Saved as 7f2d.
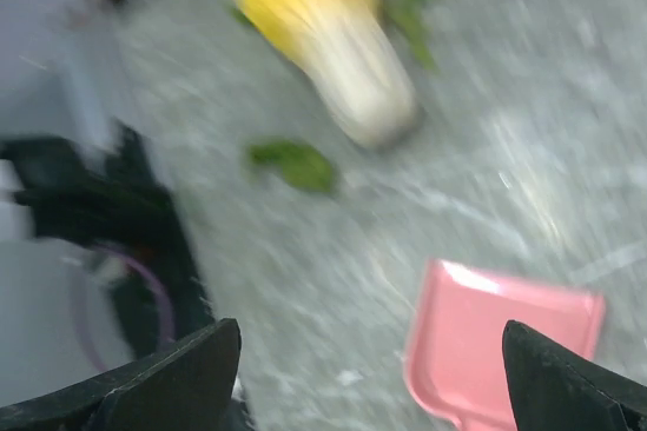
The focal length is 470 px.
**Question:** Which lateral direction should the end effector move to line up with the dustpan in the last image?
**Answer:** right

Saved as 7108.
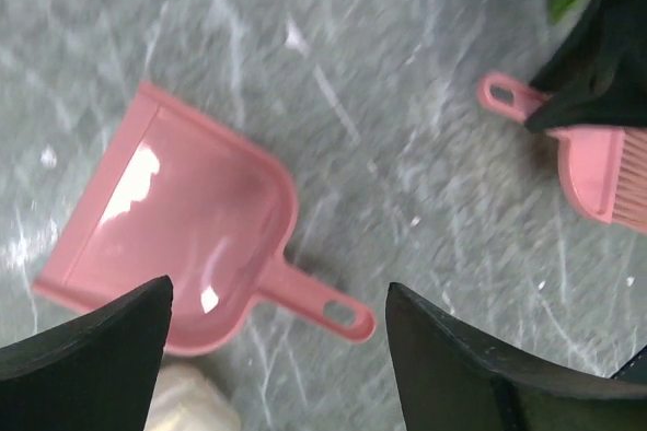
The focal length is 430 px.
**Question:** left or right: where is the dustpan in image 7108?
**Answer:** left

